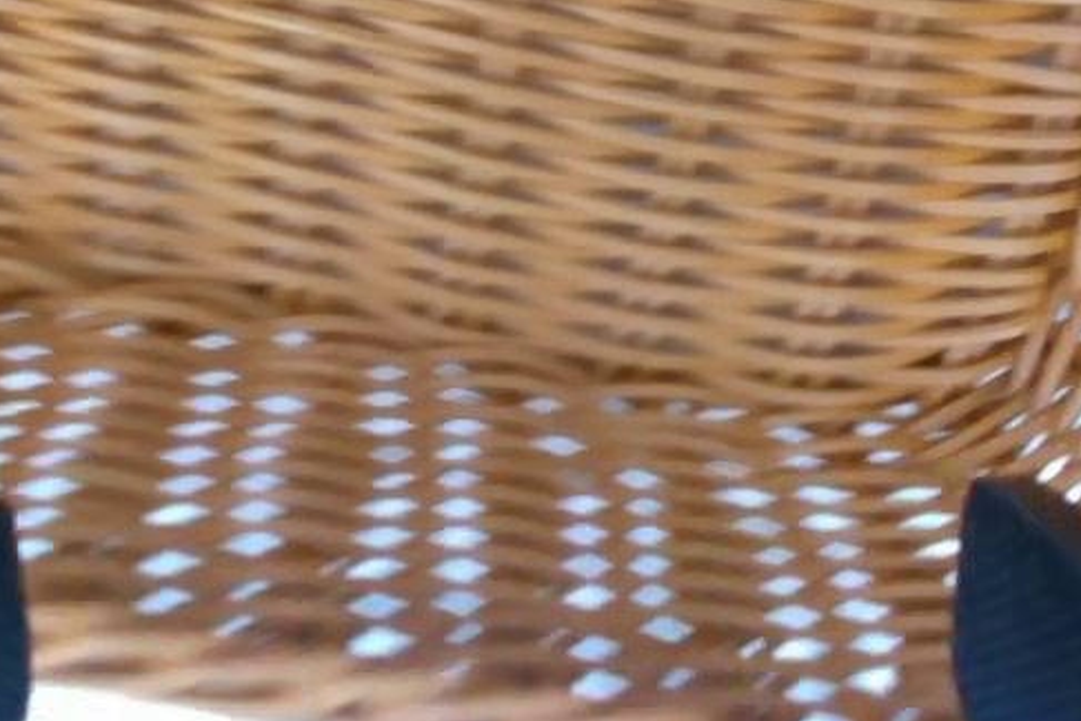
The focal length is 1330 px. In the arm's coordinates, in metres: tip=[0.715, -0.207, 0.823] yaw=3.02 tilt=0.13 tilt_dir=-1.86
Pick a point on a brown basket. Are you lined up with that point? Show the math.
Brown basket: pixel (485, 171)
Going straight down, the gripper lands at: (454, 261)
Gap right in the image ≈ 0.005 m
Gap up in the image ≈ 0.015 m
Image right, in the arm's axes = (cos(yaw), sin(yaw)) = (cos(3.02), sin(3.02)) = (-0.993, 0.121)
Image up, in the arm's axes = (-sin(yaw), cos(yaw)) = (-0.121, -0.993)
Move = gap right × image right + gap up × image up = 0.005 × (-0.993, 0.121) + 0.015 × (-0.121, -0.993) = (-0.007, -0.014) m
Target = tip + move = (0.715, -0.207) + (-0.007, -0.014) = (0.708, -0.221) m
Length of the move = √((-0.007)² + (-0.014)²) = 0.016 m
Lined up (within 0.02 m)? 0.016 < 0.02, so yes
